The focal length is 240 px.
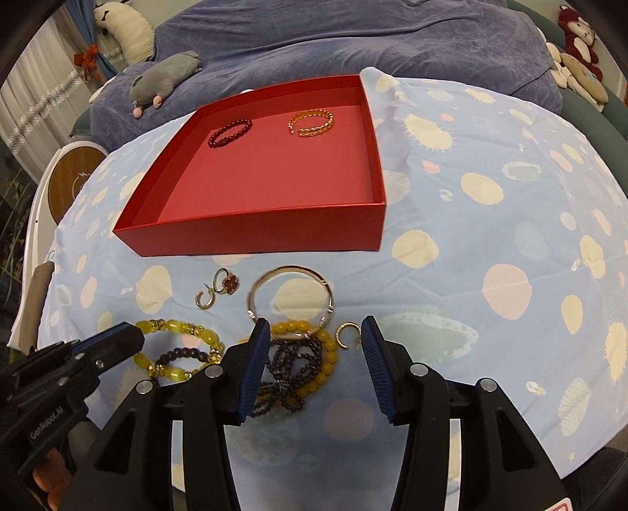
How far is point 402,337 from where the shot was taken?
0.460 feet

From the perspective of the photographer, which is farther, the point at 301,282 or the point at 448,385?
the point at 301,282

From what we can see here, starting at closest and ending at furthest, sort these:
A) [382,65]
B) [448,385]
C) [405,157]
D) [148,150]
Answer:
[448,385] → [405,157] → [148,150] → [382,65]

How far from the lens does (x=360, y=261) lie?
17.0 cm

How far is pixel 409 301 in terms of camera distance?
0.492 feet

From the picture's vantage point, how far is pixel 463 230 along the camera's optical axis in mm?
167

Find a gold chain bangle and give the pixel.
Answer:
[310,122]

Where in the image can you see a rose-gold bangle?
[291, 301]

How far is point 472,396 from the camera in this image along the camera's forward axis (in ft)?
0.203

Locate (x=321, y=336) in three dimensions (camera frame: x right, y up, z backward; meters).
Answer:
(0.004, -0.045, -0.149)

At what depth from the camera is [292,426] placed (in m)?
0.124

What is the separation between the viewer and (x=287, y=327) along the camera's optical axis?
0.156 m

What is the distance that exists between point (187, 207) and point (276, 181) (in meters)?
0.103

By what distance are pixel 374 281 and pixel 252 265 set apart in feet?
0.302

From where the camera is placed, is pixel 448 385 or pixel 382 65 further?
pixel 382 65

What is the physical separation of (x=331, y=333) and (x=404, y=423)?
0.089 meters

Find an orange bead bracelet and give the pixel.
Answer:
(331,357)

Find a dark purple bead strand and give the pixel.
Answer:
(290,365)

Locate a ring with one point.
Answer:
(227, 282)

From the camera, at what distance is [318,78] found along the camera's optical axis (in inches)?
9.81

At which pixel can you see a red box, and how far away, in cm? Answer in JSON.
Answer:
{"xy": [251, 235], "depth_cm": 16.6}

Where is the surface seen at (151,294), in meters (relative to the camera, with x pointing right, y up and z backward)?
(-0.154, -0.028, -0.190)

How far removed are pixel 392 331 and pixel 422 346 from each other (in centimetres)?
2.2
